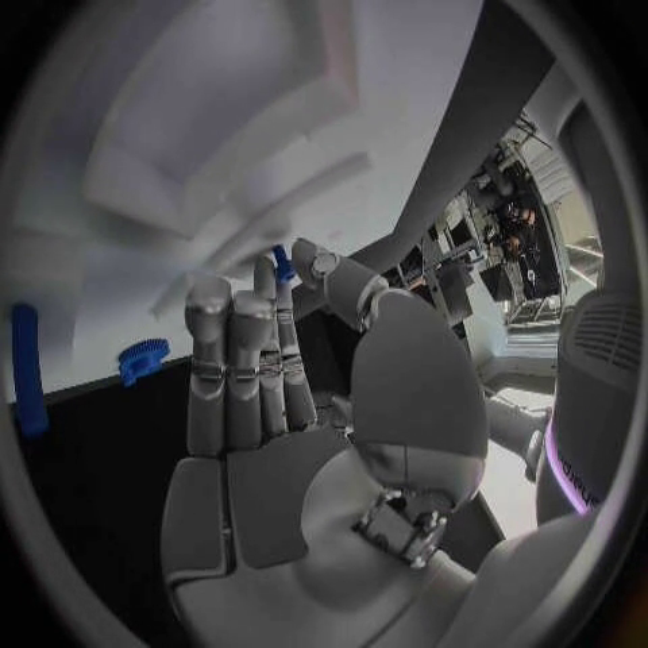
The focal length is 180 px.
real distance the surface at column 375, row 216 to the white task board @ column 203, row 149 - 6.1 inches
real distance the surface at column 413, row 182 to the surface at column 326, row 277 - 4.5 inches
real distance the surface at column 320, row 235 to the surface at column 340, row 138 - 3.1 inches
real distance the surface at column 255, row 164 to the surface at column 309, row 228 - 2.8 inches
further back: the surface at column 340, row 138 or the white task board @ column 203, row 149 - the surface at column 340, row 138
